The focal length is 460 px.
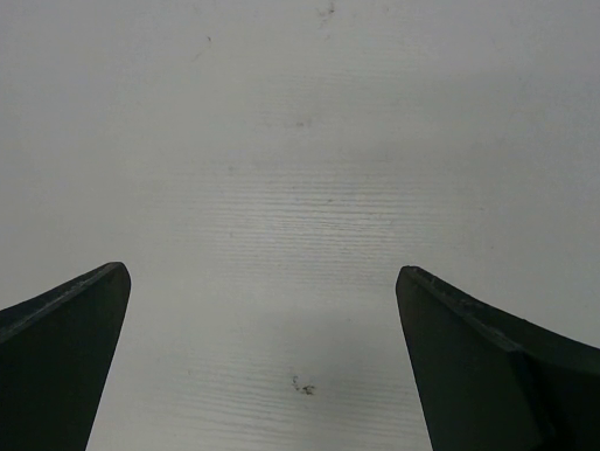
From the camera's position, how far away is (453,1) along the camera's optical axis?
0.332 m

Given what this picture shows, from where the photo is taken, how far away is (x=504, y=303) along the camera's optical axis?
11.98 inches

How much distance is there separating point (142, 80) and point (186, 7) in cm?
6.7

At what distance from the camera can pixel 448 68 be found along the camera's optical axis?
0.326 meters

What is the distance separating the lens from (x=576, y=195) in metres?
0.308

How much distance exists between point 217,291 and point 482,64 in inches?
9.69

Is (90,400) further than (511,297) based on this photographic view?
No

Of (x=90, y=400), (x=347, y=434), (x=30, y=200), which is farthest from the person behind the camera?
(x=30, y=200)

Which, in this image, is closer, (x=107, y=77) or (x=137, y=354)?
(x=137, y=354)

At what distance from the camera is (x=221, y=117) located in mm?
339

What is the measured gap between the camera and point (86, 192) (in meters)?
0.343

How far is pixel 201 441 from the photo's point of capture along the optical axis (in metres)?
0.313

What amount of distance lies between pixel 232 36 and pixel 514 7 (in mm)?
205

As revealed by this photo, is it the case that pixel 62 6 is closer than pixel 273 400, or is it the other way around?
pixel 273 400

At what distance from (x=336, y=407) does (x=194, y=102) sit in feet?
0.793

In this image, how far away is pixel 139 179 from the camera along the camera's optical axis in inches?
13.37

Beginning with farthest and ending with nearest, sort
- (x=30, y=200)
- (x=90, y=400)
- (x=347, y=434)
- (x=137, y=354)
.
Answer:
1. (x=30, y=200)
2. (x=137, y=354)
3. (x=347, y=434)
4. (x=90, y=400)

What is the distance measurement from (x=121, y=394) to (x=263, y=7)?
1.004 feet

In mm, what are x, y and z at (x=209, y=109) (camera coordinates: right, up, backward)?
(-68, 87, -340)

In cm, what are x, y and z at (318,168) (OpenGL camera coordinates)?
(1.3, 4.0, -32.7)

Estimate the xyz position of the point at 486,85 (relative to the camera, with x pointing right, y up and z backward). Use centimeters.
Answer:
(13.0, 9.7, -32.2)

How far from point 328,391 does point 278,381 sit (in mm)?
35

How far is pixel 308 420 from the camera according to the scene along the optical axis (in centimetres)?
30.8
